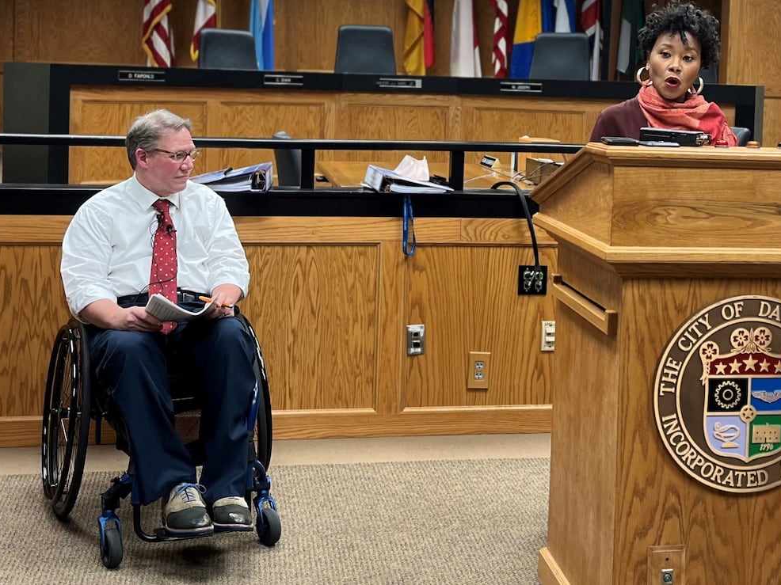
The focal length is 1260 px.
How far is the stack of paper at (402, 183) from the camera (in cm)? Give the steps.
Edge pixels: (367, 167), (452, 191)
True size ≈ 26.5 cm
Size in the image = √((452 − 367)² + (191 − 167)²) = 88 px
Distance from the camera = focal length × true size / size in the image = 1260 × 26.5 / 88 = 379.4 cm
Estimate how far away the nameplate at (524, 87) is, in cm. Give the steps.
Edge pixels: (500, 86), (542, 88)
True size ≈ 26.7 cm
Size in the image = √((542 − 500)² + (88 − 86)²) = 42 px
Distance from the camera = focal length × true size / size in the image = 1260 × 26.7 / 42 = 801.0 cm
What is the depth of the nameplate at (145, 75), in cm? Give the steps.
Edge pixels: (117, 74), (166, 75)
True size ≈ 27.7 cm
Size in the image = √((166 − 117)² + (75 − 74)²) = 49 px
Distance from the camera = focal length × true size / size in the image = 1260 × 27.7 / 49 = 712.3 cm
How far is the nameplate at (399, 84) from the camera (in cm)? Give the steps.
Edge pixels: (376, 82), (422, 84)
True size ≈ 28.2 cm
Size in the image = √((422 − 376)² + (84 − 82)²) = 46 px
Distance from the camera = focal length × true size / size in the image = 1260 × 28.2 / 46 = 772.4 cm
